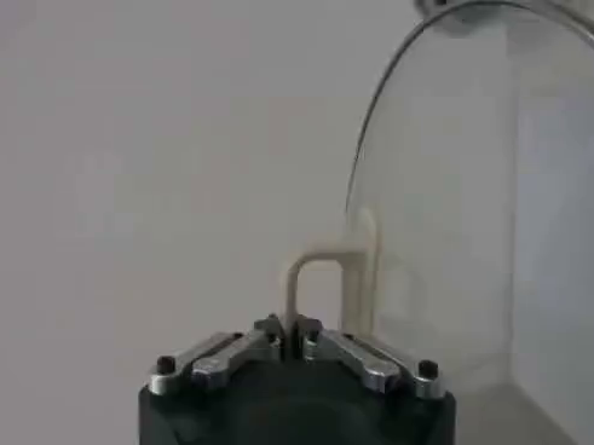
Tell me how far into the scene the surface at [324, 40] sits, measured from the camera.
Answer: 533 millimetres
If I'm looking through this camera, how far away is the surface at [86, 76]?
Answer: 525 millimetres
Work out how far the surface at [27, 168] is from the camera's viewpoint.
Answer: 532 millimetres
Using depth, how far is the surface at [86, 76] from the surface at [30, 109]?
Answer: 92 millimetres
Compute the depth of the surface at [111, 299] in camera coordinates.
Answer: 551 millimetres
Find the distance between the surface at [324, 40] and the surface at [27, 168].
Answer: 448 millimetres
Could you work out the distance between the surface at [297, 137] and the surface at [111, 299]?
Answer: 350 millimetres
